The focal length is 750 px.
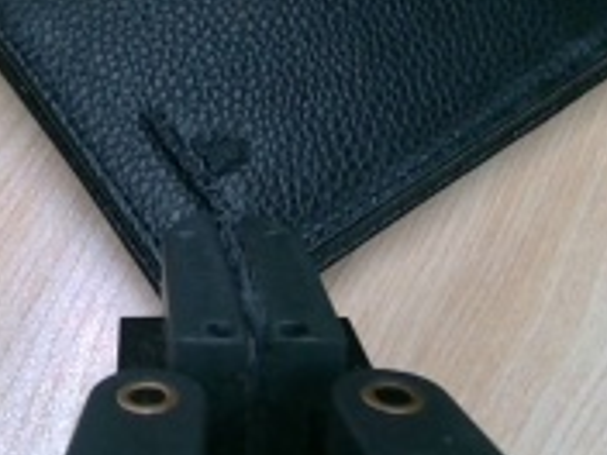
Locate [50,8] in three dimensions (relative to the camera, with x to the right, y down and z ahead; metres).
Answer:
(-0.052, -0.045, 0.147)

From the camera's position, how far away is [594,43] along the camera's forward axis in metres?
0.173

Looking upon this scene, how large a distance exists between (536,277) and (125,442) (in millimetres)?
116

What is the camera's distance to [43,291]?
141 mm

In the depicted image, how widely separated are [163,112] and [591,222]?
0.092 m

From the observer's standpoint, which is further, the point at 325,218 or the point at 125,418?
the point at 325,218

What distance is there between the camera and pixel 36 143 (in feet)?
0.503

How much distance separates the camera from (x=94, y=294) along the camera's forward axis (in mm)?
143

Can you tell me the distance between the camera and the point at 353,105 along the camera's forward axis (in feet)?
0.503

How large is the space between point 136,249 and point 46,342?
0.025 meters

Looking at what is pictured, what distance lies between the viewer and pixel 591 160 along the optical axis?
0.579ft

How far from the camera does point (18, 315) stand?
13.8 centimetres

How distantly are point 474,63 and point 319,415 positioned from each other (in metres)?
0.103

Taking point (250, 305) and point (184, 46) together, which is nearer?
point (250, 305)

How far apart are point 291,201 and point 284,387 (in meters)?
0.066

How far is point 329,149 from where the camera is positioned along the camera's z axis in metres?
0.149

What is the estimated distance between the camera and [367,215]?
147 millimetres

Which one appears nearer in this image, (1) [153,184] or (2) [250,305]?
(2) [250,305]

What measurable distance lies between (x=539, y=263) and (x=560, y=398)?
0.089 ft

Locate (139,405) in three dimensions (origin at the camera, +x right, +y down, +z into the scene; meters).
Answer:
(-0.016, 0.018, 0.073)

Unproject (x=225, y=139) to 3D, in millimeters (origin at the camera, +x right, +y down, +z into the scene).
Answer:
(-15, -17, 144)
